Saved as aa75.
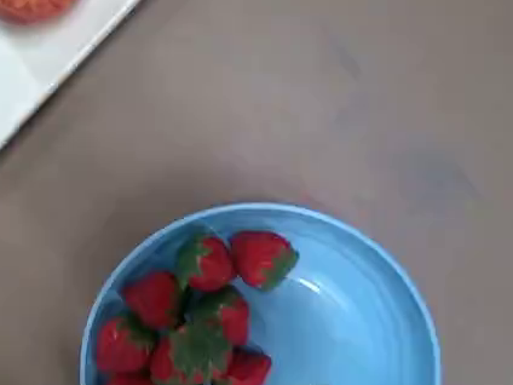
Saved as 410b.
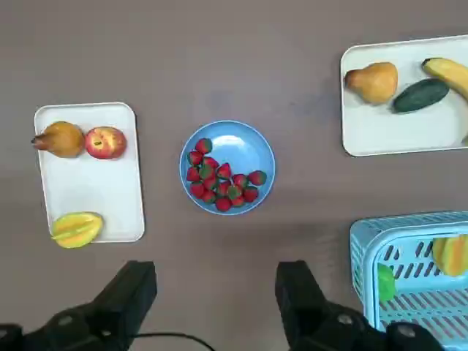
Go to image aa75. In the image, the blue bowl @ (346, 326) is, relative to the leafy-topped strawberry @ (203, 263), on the right.
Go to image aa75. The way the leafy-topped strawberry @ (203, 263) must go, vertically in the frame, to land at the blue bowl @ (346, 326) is down.
